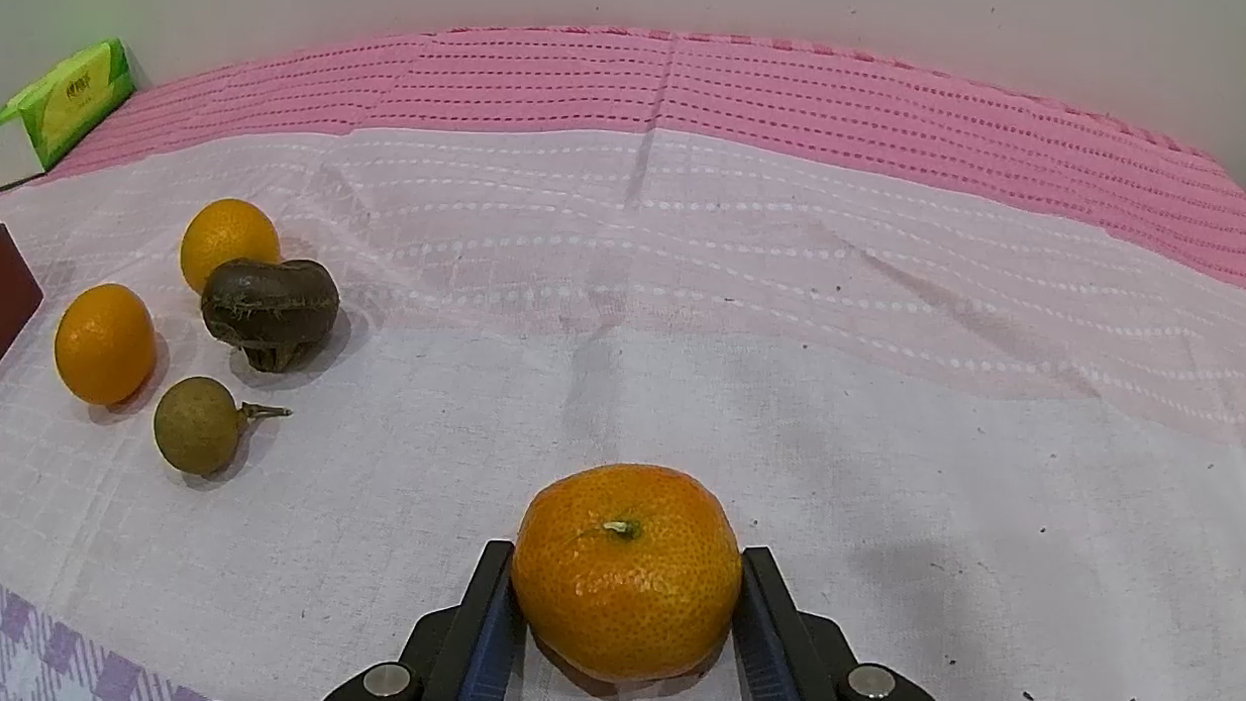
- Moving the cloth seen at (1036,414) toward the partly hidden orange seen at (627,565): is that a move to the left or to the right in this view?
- Left.
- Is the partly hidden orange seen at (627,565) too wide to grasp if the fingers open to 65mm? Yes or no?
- No.
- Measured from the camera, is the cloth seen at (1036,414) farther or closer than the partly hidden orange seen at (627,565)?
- Farther.
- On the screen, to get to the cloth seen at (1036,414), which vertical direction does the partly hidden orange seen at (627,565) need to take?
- Up.
